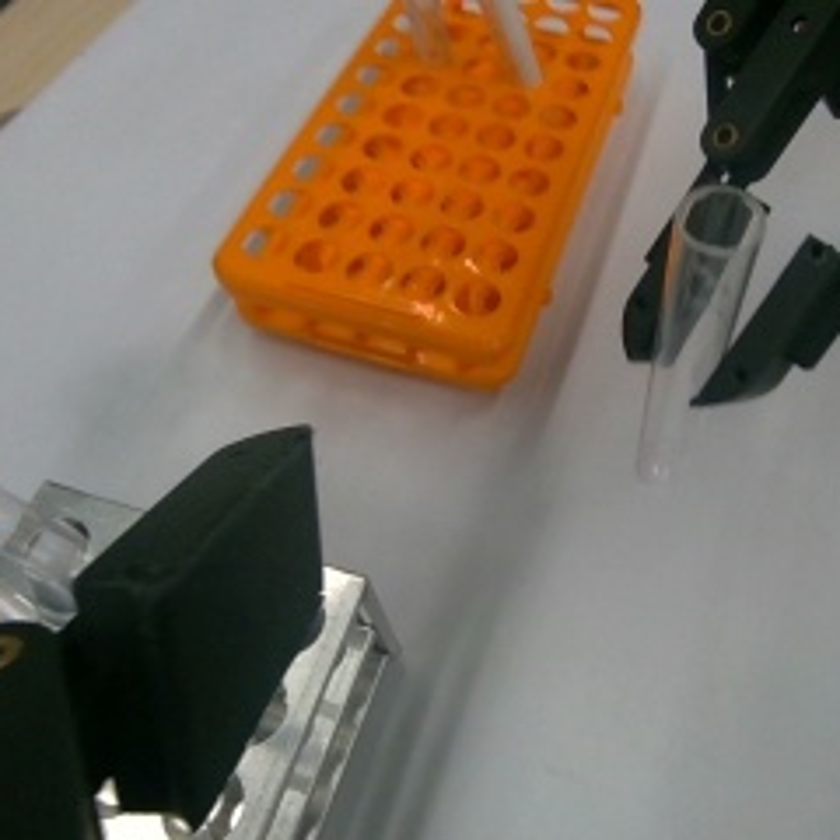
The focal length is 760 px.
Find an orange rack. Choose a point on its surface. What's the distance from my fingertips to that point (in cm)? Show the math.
Where the fingertips would meet: at (597, 470), depth ≈ 11.4 cm
Orange rack: at (390, 253), depth ≈ 30.0 cm
Ahead = object depth - fingertip depth = 30.0 - 11.4 = 18.6 cm
Right of the fingertips ≈ -6.6 cm
Down from the fingertips ≈ -7.3 cm
Straight-line distance = sqrt(ahead^2 + right^2 + down^2) = sqrt(18.6^2 + (-6.6)^2 + (-7.3)^2) = 21.0 cm
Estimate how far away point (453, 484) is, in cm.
30.4
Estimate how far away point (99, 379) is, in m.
0.322
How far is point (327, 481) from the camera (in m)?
0.303
